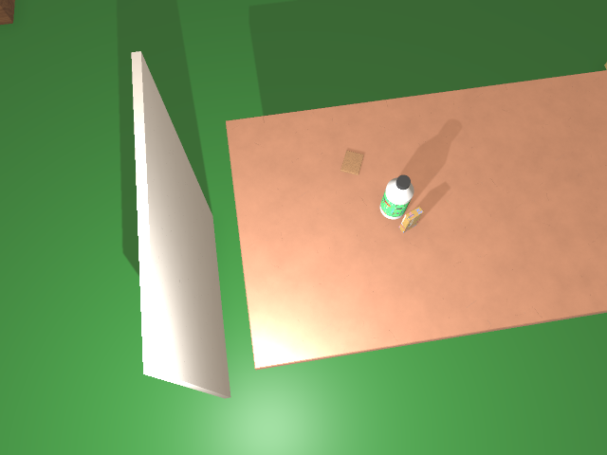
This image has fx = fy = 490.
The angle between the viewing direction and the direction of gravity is 22°.
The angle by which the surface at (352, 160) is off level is 0°.
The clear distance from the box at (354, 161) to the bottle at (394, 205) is 87 millimeters.
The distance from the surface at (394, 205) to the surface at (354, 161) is 183 millimeters.
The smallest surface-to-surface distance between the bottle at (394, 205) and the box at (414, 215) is 19 millimeters.
